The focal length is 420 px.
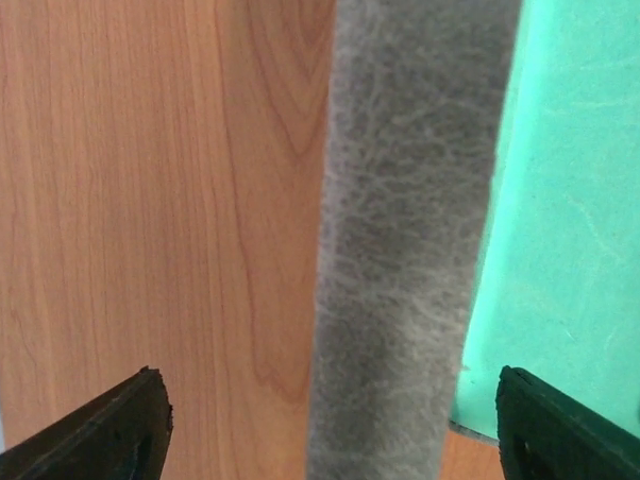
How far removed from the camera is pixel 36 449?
0.198ft

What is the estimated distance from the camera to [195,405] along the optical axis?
185 millimetres

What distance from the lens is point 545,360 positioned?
115mm

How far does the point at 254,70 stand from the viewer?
0.14 m

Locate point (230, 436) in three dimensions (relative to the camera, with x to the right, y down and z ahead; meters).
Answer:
(-0.039, 0.086, 0.180)

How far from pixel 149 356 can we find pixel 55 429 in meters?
0.13

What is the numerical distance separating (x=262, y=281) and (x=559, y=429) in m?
0.11

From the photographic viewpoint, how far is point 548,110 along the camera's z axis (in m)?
0.10

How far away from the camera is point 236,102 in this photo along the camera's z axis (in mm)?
142

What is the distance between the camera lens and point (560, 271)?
0.360 ft

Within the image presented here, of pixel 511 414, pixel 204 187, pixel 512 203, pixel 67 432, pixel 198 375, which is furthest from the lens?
pixel 198 375

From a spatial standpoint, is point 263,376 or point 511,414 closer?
point 511,414

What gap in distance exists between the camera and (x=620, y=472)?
0.06 m

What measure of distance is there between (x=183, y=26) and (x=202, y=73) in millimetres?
18

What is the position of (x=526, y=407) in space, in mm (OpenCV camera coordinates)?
(41, 33, 81)

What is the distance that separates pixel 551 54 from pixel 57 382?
0.889ft

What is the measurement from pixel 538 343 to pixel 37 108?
8.68 inches

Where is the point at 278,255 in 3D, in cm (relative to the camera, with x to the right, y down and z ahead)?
(-1.5, 0.6, 14.8)

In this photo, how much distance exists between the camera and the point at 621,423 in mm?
110

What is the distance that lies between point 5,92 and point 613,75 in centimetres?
23.9

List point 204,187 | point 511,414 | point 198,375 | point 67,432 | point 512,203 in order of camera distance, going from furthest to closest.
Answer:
point 198,375 > point 204,187 > point 512,203 > point 511,414 > point 67,432

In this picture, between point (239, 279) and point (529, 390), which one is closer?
point (529, 390)
